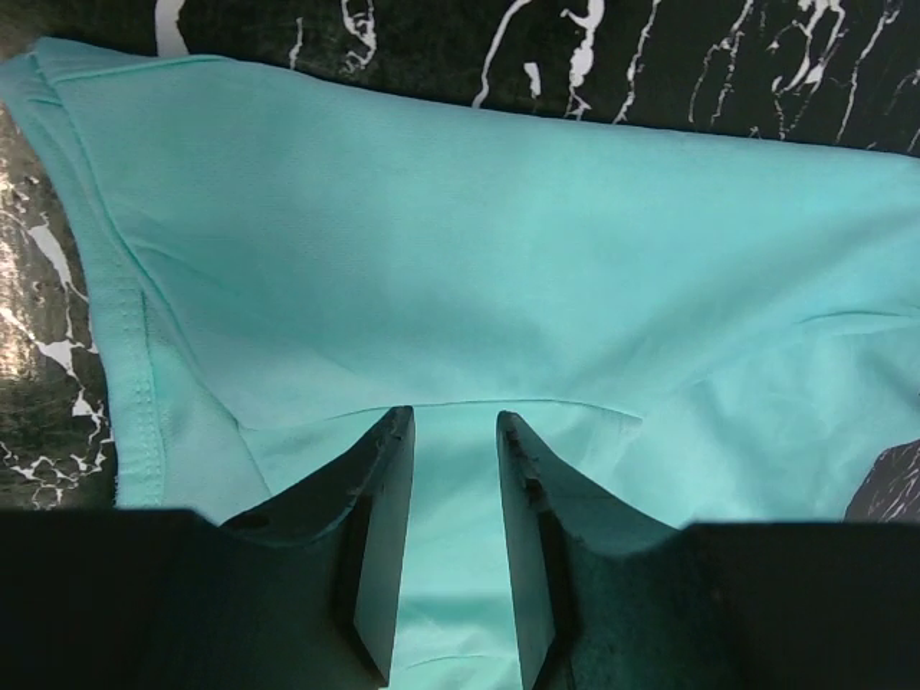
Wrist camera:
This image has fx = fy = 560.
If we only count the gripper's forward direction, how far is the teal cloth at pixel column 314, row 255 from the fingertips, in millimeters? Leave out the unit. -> 59
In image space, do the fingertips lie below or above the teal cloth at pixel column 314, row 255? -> below
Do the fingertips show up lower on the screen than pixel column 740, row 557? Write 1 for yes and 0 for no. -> 0
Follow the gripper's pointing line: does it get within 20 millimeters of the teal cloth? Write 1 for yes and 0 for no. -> 0
